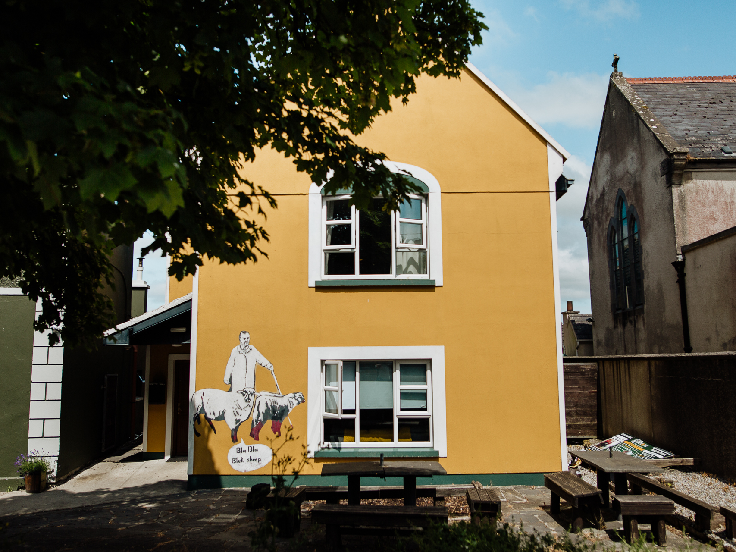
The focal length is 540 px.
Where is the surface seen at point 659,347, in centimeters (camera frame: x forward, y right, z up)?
(1685, 903, -221)

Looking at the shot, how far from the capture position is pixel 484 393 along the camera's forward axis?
9221 millimetres

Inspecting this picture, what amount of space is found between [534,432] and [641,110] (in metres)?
13.5

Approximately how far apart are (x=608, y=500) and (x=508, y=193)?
515 cm

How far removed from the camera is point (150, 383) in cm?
1255

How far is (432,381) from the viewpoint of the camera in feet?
30.4

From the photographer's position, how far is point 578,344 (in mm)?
26380

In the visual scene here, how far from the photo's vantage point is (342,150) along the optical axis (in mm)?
5220

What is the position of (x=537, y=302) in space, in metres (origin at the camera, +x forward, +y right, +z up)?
(9.47, 2.97, -0.46)

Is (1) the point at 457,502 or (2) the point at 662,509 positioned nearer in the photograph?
(2) the point at 662,509

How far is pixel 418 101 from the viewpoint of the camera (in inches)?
392

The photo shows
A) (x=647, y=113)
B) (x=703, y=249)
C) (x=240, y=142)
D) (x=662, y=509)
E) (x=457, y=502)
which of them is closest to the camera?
(x=240, y=142)

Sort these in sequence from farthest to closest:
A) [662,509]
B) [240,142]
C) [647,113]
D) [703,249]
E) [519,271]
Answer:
[647,113] > [703,249] > [519,271] > [662,509] > [240,142]

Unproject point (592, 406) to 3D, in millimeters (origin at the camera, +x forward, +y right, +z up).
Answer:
(13124, 5429, -3153)

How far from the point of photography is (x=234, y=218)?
16.2 feet

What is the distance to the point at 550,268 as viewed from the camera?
9.57 m

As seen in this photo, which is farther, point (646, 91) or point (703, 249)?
point (646, 91)

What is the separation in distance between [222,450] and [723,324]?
39.7 feet

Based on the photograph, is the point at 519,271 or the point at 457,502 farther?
the point at 519,271

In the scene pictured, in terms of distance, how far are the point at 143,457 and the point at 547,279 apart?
983cm

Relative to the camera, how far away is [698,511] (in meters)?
6.21

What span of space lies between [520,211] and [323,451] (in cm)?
541

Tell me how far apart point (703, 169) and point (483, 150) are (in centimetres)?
940
